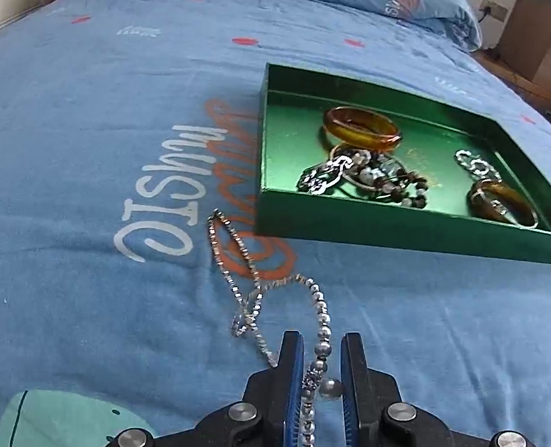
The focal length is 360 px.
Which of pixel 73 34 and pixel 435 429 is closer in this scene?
pixel 435 429

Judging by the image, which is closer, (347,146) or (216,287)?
(216,287)

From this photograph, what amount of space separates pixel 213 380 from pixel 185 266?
0.217ft

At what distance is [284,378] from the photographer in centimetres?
9.0

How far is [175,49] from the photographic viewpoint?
0.445m

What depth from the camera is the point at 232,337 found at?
0.558 ft

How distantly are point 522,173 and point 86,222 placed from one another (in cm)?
42.3

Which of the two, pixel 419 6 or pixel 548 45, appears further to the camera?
pixel 548 45

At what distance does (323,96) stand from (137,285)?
0.940 feet

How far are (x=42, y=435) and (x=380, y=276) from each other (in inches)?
8.11

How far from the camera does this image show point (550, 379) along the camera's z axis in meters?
0.164

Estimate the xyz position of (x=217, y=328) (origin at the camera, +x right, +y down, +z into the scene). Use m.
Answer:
(-0.030, 0.051, 0.172)

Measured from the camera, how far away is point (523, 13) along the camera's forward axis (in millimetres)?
1294

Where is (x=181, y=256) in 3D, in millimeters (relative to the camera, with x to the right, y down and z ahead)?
(-54, 18, 198)

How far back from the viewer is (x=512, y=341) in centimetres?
18.4

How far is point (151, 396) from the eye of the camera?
14.3cm

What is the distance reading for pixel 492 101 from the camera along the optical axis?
1.945ft

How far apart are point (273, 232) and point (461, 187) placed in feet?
0.652

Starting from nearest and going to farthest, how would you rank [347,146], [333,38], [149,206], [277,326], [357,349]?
[357,349] → [277,326] → [149,206] → [347,146] → [333,38]

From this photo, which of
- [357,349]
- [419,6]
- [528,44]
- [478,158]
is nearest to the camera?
[357,349]

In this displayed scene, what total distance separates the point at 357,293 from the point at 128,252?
5.26 inches

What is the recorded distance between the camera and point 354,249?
0.725 ft

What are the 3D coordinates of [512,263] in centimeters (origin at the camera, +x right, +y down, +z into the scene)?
(18.6, 2.9, 23.8)
